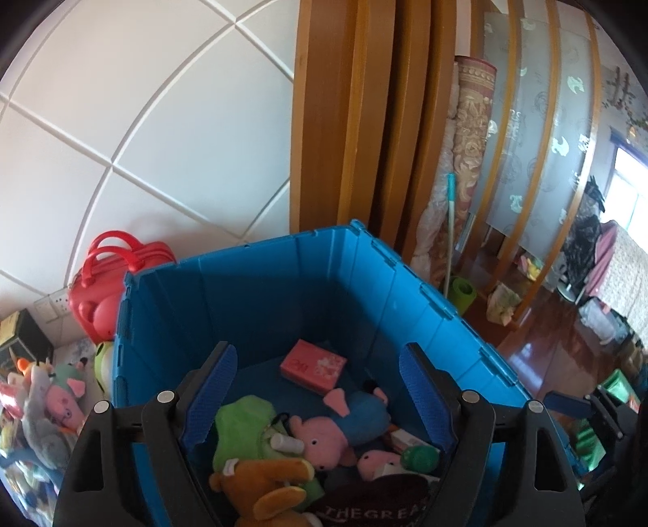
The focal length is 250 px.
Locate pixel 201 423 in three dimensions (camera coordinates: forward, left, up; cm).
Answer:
(7.2, 4.3, -5.3)

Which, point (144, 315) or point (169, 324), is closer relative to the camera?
point (144, 315)

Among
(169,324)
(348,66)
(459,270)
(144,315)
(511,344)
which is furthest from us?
(511,344)

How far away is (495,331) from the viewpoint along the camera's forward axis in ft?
3.41

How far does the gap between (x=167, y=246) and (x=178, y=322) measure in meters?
0.22

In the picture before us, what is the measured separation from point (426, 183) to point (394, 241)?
231mm

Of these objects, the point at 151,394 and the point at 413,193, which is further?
the point at 413,193

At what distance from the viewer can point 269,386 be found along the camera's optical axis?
497mm

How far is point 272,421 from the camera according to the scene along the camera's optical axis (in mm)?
347

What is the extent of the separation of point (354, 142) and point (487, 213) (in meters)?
0.91

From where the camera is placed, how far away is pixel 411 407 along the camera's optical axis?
14.43 inches

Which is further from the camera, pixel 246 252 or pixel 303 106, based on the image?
pixel 303 106

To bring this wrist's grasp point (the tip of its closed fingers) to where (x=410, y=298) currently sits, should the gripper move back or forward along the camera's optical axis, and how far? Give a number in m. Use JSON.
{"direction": "forward", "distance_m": 0.211}

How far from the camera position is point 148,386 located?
223 millimetres

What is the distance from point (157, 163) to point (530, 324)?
2.72 metres

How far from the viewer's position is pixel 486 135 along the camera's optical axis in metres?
0.70

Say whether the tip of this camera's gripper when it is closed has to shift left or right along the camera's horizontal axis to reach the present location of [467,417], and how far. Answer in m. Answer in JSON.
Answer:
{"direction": "right", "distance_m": 0.049}

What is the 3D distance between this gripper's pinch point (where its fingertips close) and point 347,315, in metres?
0.38

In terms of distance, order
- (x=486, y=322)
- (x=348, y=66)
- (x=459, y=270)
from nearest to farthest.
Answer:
(x=348, y=66)
(x=486, y=322)
(x=459, y=270)

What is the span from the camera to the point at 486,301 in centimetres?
106.6

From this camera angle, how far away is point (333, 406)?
15.77 inches

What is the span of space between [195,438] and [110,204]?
0.62 meters

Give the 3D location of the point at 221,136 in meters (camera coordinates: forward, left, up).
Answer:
(0.492, 0.233, 0.333)

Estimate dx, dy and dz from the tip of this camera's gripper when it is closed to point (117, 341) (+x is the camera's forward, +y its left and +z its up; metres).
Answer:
(0.078, 0.230, -0.037)

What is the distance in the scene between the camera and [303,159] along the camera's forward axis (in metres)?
0.53

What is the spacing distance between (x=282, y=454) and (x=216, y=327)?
25.5 cm

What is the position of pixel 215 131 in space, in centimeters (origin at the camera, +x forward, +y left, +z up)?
(47.5, 24.4, 34.0)
